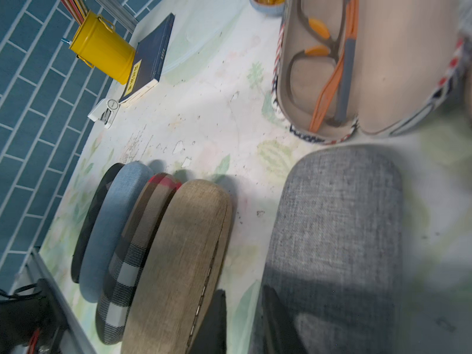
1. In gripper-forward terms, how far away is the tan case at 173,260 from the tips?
roughly 47 mm
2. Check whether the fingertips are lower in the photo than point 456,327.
no
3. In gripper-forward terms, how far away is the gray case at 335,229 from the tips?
roughly 16 mm
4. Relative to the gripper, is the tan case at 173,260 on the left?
yes
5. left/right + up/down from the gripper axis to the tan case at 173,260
left: 54 mm and down: 28 mm
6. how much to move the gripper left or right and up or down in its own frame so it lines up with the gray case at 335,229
right: 44 mm and up: 25 mm
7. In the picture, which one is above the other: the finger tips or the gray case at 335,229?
the gray case at 335,229
